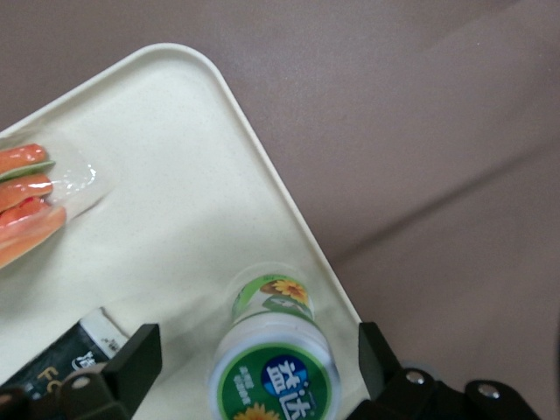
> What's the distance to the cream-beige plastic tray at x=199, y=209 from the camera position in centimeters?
Close to 20.7 centimetres.
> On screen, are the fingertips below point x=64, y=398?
No.
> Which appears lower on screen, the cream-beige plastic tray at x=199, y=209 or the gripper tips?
In the frame, the gripper tips appear lower than the cream-beige plastic tray at x=199, y=209.
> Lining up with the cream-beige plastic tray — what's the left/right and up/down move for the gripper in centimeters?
It needs 4.3 centimetres left and 4.7 centimetres up.
